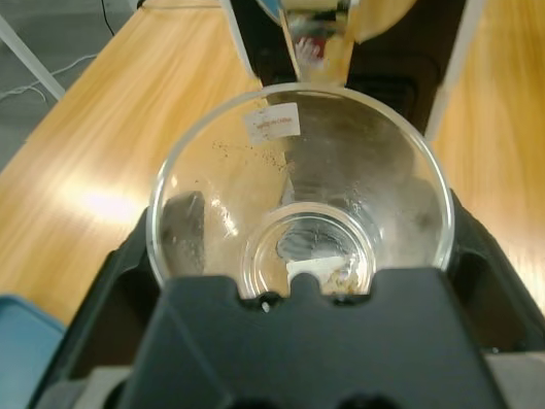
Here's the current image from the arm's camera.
The camera sees the point at (168, 74) at a depth of 37.5 cm.
In camera coordinates, the point at (34, 381) has a depth of 21.9 cm.
The image puts the point at (110, 84) at a depth of 38.9 cm.
The point at (543, 43) lies at roughly 27.6 cm from the camera.
